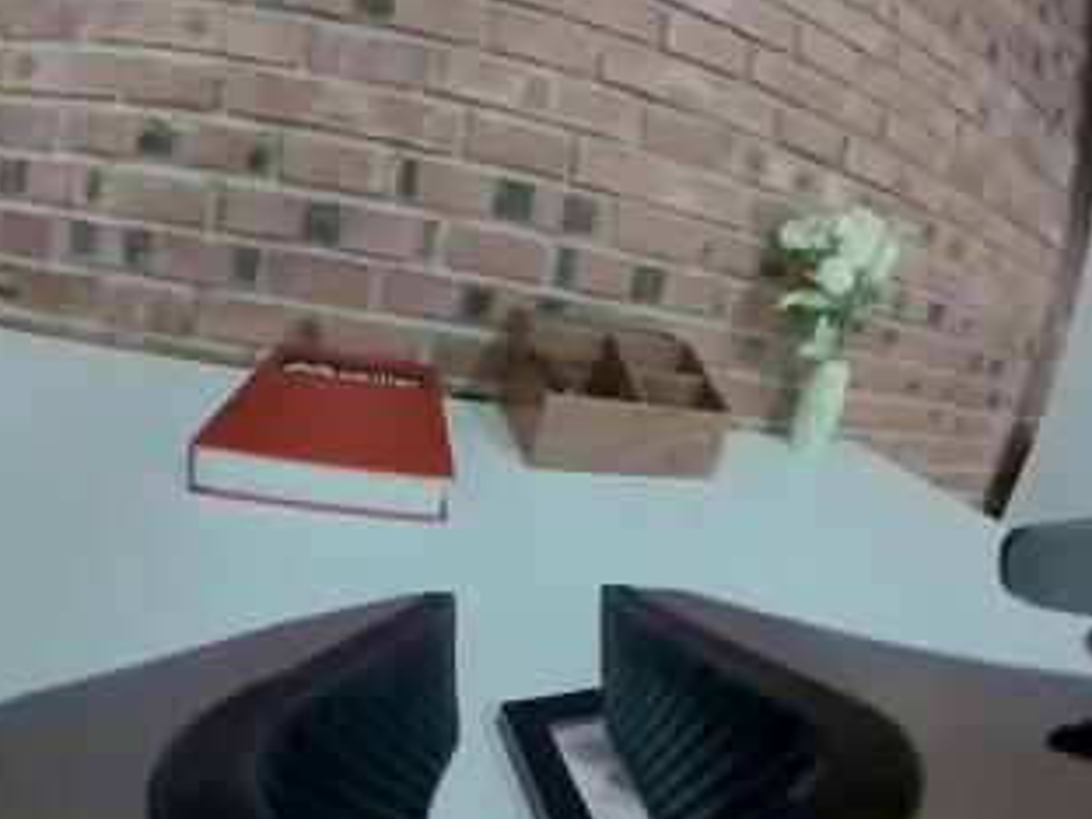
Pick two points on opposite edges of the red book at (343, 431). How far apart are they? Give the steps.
Real size ≈ 16.1 cm
Opposite edges: (215, 416), (445, 443)
Size in the image = √((445 − 215)² + (443 − 416)²) = 232 px
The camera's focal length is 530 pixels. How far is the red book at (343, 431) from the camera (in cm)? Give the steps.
Distance from the camera = focal length × real size / size in the image = 530 × 16.1 / 232 = 36.8 cm
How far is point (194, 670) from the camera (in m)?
0.06
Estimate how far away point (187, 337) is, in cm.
49.7
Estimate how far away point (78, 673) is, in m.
0.15
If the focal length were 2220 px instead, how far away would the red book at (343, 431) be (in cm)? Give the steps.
Distance from the camera = focal length × real size / size in the image = 2220 × 16.1 / 232 = 154.1 cm
